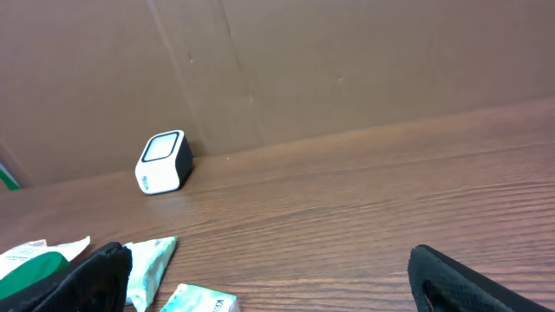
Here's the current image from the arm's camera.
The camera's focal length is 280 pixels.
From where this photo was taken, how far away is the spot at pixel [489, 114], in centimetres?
About 51.7 cm from the camera.
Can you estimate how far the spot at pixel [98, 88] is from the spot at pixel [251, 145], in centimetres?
Looks like 38.8 cm.
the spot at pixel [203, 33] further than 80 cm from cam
No.
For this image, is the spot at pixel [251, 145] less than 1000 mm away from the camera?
Yes.
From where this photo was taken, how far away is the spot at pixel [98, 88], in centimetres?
Estimated at 66.5 cm.
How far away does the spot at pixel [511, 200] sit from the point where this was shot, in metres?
Around 0.326 m.
